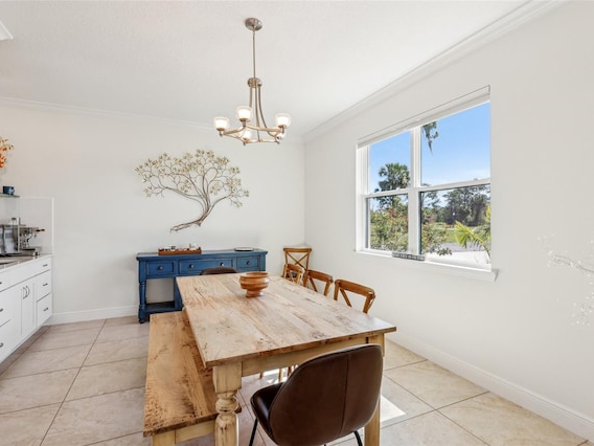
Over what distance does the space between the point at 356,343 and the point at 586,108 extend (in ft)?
6.26

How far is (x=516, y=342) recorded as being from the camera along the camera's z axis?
2128 mm

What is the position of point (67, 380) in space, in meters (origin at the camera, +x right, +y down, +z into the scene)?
(-1.85, 1.27, 2.47)

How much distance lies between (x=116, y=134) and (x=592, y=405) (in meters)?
5.22

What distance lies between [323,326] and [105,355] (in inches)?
98.7

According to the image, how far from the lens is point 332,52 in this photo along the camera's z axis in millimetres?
2552

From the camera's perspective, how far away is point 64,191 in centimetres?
384

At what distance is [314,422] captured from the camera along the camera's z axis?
45.9 inches

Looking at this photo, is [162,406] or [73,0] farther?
[73,0]

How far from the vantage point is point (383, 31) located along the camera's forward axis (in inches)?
89.4

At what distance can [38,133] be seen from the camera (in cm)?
373

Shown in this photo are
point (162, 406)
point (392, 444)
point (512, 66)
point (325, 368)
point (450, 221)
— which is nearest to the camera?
point (325, 368)

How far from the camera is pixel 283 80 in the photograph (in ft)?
9.96

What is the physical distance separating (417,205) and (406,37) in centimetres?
149

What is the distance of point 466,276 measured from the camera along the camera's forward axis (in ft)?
8.02

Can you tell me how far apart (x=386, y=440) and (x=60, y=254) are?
4.12 m

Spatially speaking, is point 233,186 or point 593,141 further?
point 233,186

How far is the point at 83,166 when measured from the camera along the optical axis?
3.93m

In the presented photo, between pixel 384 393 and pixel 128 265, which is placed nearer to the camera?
pixel 384 393

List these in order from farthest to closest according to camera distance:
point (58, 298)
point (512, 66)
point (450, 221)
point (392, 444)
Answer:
point (58, 298), point (450, 221), point (512, 66), point (392, 444)

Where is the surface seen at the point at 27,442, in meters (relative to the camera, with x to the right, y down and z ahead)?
(-1.56, 1.27, 1.78)

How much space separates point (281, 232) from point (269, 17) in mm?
3318

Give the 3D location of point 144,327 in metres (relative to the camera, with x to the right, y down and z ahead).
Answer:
(-1.84, 1.26, 3.70)
